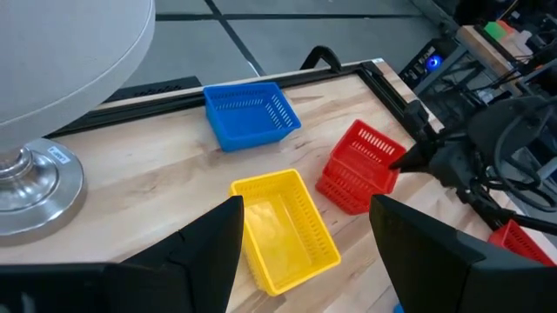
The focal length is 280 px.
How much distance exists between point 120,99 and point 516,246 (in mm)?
884

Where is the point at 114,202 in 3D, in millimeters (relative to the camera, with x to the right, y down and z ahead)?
(-223, 57, 375)

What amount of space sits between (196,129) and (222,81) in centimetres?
146.4

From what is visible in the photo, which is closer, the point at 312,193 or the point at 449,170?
the point at 449,170

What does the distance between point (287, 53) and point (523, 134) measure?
89.08 inches

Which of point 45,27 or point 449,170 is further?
point 449,170

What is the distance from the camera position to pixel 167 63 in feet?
5.69

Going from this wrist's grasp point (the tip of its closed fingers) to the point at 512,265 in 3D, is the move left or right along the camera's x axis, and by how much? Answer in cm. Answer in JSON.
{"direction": "right", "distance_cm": 3.6}

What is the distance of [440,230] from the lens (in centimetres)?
7.3

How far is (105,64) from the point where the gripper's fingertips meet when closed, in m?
0.12

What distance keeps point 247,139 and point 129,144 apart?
0.18 m

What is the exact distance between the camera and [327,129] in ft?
2.10

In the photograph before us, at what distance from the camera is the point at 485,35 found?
5.901 feet

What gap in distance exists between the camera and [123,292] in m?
0.04

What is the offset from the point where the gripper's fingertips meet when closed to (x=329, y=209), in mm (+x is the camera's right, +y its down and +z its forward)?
(79, 74, 411)

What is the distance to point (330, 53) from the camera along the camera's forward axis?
74.1 centimetres

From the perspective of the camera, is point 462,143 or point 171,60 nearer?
point 462,143

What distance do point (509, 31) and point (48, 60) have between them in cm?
247.8

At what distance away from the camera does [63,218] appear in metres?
0.33

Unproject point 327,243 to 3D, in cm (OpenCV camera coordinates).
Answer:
(6.6, 12.0, 40.3)

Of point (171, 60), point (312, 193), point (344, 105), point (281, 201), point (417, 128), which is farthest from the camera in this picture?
point (171, 60)

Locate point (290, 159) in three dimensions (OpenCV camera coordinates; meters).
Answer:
(0.017, 0.000, 0.545)

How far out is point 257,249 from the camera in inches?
13.94

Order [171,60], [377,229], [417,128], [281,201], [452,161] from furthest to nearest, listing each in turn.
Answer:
1. [171,60]
2. [281,201]
3. [417,128]
4. [452,161]
5. [377,229]

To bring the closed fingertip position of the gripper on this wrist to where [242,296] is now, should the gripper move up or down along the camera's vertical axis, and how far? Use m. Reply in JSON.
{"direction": "down", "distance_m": 0.165}

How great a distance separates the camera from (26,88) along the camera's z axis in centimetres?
11.2

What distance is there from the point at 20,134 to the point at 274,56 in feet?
7.56
